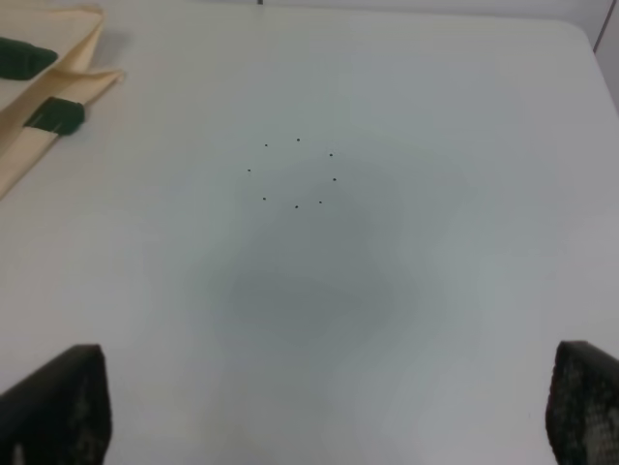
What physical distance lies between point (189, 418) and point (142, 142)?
247 millimetres

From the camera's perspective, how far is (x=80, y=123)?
1.658ft

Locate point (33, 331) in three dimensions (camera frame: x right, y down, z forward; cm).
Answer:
(-17.5, 6.2, 37.5)

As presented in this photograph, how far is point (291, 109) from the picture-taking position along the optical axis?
52.4 cm

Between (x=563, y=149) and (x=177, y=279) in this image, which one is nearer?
(x=177, y=279)

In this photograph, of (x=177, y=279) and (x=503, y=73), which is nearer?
(x=177, y=279)

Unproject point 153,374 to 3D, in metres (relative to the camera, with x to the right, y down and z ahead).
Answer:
(-0.095, 0.085, 0.357)

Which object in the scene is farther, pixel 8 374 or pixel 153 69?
pixel 153 69

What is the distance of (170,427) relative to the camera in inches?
13.23

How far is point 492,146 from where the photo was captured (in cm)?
49.6

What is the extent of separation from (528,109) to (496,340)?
246mm

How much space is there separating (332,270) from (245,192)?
3.94 inches

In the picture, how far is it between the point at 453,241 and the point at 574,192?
11.4 centimetres

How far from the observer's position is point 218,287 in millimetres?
399

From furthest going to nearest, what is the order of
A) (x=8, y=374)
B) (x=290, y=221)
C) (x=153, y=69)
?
(x=153, y=69) > (x=290, y=221) > (x=8, y=374)

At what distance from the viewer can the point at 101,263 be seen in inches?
16.18

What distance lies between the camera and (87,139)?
0.494 metres

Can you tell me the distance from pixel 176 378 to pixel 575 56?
19.06 inches

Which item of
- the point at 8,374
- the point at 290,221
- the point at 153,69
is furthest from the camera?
the point at 153,69

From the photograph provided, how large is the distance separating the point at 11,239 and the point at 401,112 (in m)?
0.330

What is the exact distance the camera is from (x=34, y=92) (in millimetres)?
510

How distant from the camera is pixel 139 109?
0.520m

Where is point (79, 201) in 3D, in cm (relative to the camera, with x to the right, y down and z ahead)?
(-17.5, -2.4, 44.9)
